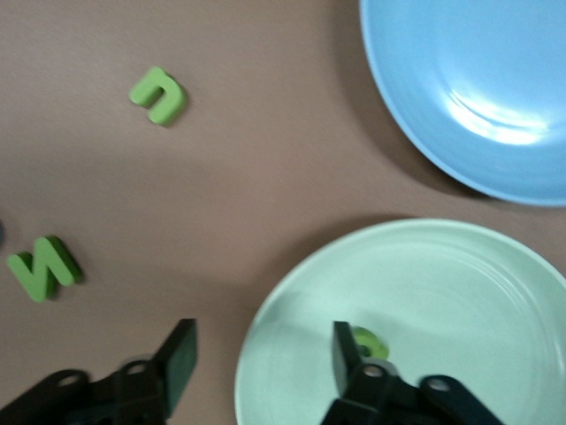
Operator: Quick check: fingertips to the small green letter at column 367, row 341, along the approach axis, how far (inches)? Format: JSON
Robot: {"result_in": 1.0}
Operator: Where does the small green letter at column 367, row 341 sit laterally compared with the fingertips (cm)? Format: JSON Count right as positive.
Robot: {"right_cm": 5.6}
